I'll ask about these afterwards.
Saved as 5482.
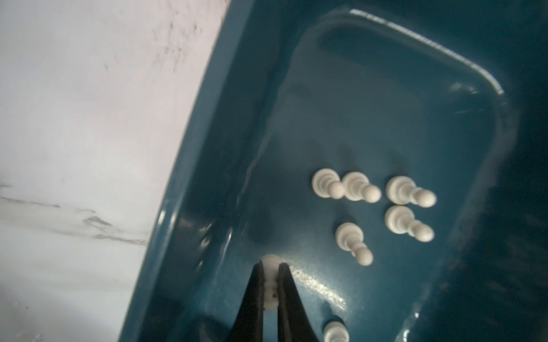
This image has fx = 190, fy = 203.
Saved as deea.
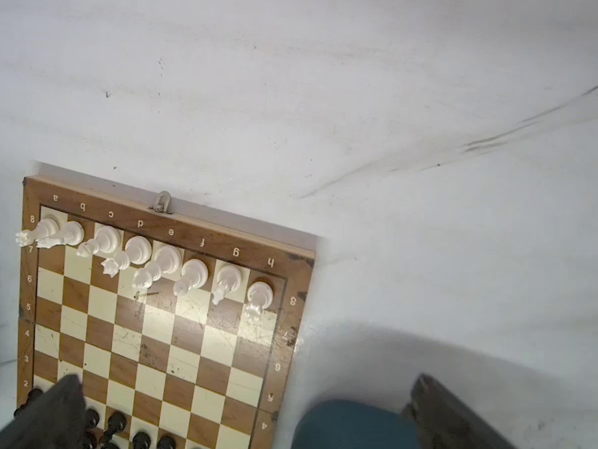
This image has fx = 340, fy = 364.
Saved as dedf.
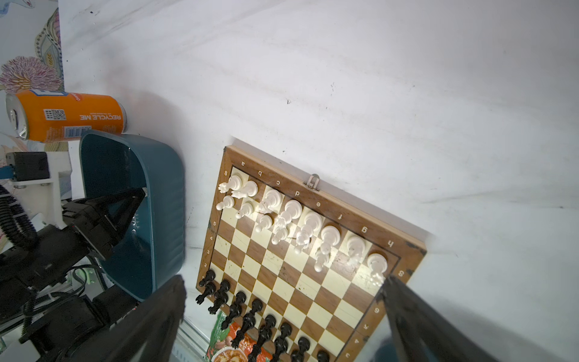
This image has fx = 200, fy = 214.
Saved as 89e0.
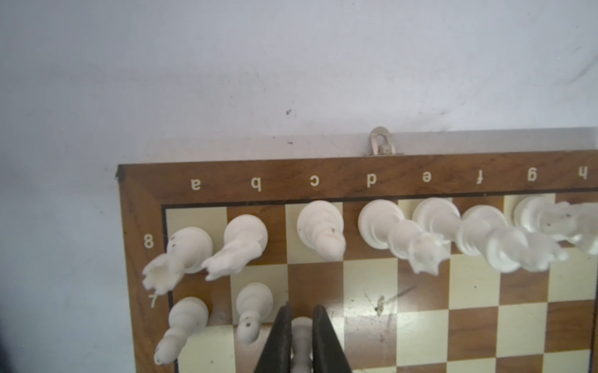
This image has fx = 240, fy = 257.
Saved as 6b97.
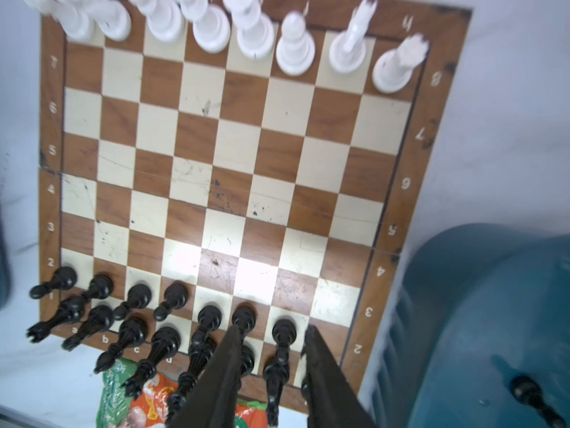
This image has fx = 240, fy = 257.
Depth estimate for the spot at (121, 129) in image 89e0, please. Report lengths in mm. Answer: 113
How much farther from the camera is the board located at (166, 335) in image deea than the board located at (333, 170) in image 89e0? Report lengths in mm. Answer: 153
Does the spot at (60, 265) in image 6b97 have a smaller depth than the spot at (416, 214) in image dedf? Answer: Yes
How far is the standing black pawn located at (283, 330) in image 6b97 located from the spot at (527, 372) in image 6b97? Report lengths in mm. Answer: 157
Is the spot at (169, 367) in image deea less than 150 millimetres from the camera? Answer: No
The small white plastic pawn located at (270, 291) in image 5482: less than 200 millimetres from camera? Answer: Yes
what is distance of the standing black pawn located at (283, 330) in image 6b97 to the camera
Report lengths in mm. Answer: 154
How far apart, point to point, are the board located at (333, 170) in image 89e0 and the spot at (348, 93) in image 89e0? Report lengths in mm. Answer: 39
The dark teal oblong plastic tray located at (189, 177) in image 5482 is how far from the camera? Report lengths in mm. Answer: 50
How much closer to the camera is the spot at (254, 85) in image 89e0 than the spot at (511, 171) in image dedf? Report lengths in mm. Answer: 48
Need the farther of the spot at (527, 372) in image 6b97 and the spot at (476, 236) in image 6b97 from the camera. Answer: spot at (527, 372) in image 6b97
